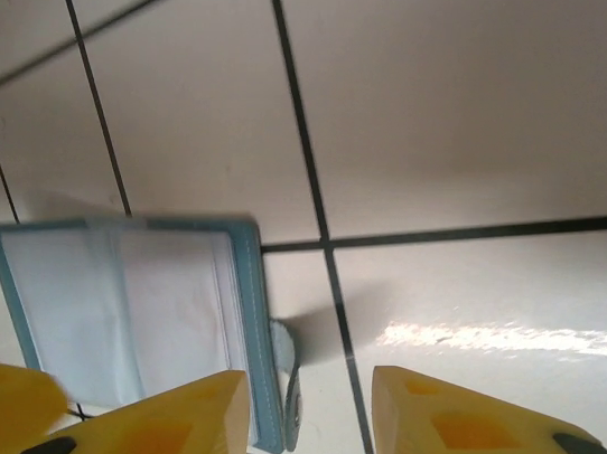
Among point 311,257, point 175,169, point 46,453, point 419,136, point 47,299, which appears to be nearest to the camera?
point 46,453

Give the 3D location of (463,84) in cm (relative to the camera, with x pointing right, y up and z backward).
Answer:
(4.3, 3.9, -12.0)

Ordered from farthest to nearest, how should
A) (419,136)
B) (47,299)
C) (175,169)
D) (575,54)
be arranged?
(47,299)
(175,169)
(419,136)
(575,54)

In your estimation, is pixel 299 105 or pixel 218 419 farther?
pixel 299 105

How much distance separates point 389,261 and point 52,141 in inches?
7.03

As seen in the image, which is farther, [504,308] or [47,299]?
[47,299]

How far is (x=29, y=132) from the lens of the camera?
0.23 m

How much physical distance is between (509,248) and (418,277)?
2.9 cm

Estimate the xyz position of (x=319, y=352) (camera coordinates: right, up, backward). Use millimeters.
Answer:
(6, -48, -168)

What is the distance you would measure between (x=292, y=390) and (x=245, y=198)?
0.08m

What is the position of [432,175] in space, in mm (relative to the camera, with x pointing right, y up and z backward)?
(38, 15, -130)

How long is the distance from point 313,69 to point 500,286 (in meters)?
0.09

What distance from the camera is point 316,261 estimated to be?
0.16 meters

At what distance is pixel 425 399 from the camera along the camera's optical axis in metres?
0.07

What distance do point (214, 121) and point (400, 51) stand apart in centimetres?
7.3

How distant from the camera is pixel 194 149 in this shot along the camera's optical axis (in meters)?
0.17

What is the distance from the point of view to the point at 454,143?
0.12m

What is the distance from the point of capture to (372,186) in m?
0.14

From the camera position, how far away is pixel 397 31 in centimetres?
12.5

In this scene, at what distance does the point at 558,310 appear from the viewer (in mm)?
123

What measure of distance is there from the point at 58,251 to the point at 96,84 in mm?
91

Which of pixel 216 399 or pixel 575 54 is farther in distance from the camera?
pixel 575 54

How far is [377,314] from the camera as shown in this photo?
0.15m
